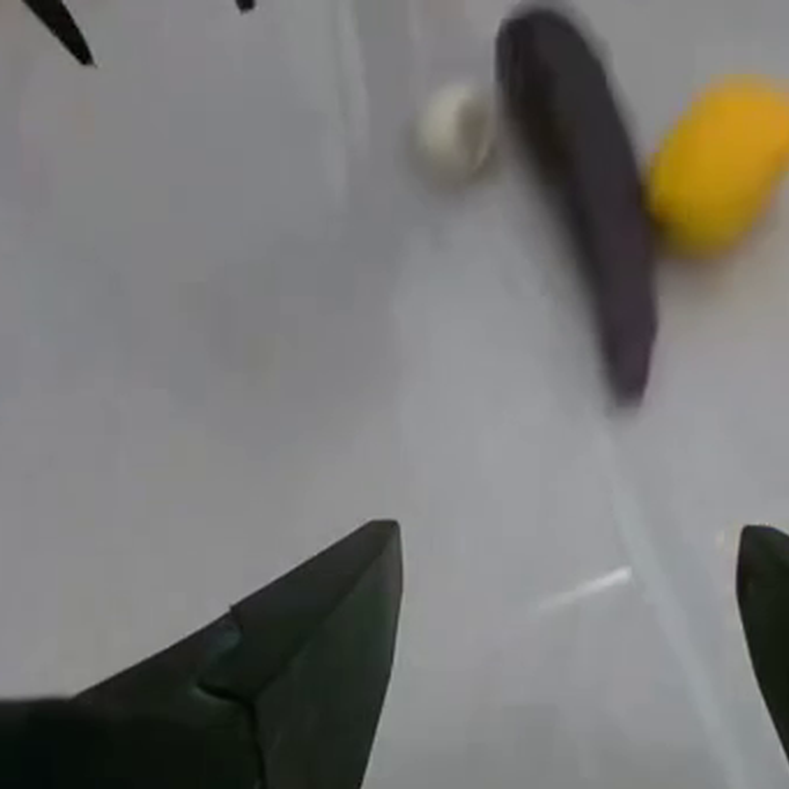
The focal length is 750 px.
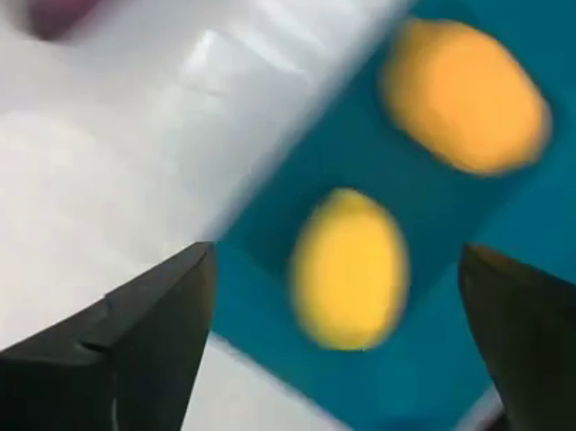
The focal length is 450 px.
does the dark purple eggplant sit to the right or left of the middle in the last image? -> Left
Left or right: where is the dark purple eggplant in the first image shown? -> Right
